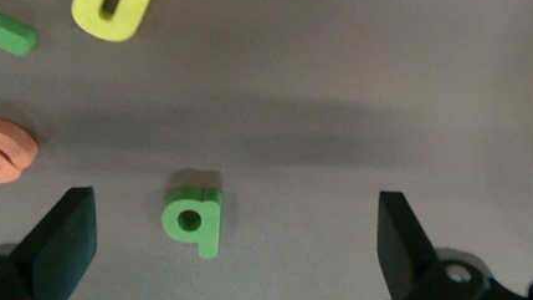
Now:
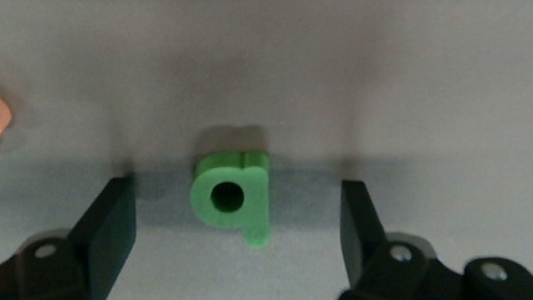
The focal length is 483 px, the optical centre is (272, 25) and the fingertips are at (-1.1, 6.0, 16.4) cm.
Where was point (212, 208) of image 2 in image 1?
[177, 227]
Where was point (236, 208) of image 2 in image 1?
[195, 229]
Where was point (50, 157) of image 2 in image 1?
[62, 181]
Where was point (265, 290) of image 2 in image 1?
[212, 290]
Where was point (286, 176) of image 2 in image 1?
[234, 208]
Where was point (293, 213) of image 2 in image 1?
[238, 234]
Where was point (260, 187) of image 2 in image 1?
[213, 215]
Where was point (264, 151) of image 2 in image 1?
[219, 189]
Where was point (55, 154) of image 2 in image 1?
[66, 180]
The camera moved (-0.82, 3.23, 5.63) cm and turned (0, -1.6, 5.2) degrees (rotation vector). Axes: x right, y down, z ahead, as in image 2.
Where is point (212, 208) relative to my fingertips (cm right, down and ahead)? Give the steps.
Match in image 1: (177, 227)
Lens distortion: small
With the camera's turn undone = (177, 227) rotated by (0, 1.6, -5.2) degrees = (209, 233)
Disparity in y = 233 - 208 = 25 px
Pixels from centre = 233 - 25 = 208 px
Depth = (focal length * move down - pixels from centre * move ahead) / disparity = (483 * 3.23 - 208 * 5.63) / 25 = (1560.09 - 1171.04) / 25 = 389.05 / 25 = 15.6 cm
Right of the camera = (x - centre x) * depth / focal length = (212 - 272) * 15.6 / 483 = -1.9 cm
Down from the camera = (y - centre y) * depth / focal length = (208 - 25) * 15.6 / 483 = 5.9 cm
Offset = (right, down, depth) - fingertips = (-1.9, 5.9, 15.6) - (-1.1, 6.0, 16.4) = (-0.8, -0.1, -0.8) cm
Between the fingers? yes
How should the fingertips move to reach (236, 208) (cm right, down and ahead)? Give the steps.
Match in image 1: (195, 229)
Lens distortion: small
With the camera's turn undone = (195, 229) rotated by (0, 1.6, -5.2) degrees = (227, 234)
Disparity in y = 234 - 208 = 26 px
Pixels from centre = 234 - 25 = 209 px
Depth = (focal length * move down - pixels from centre * move ahead) / disparity = (483 * 3.23 - 209 * 5.63) / 26 = (1560.09 - 1176.67) / 26 = 383.42 / 26 = 14.7 cm
Right of the camera = (x - centre x) * depth / focal length = (236 - 272) * 14.7 / 483 = -1.1 cm
Down from the camera = (y - centre y) * depth / focal length = (208 - 25) * 14.7 / 483 = 5.6 cm
Offset = (right, down, depth) - fingertips = (-1.1, 5.6, 14.7) - (-1.1, 6.0, 16.4) = (0.0, -0.4, -1.7) cm
Between the fingers? yes
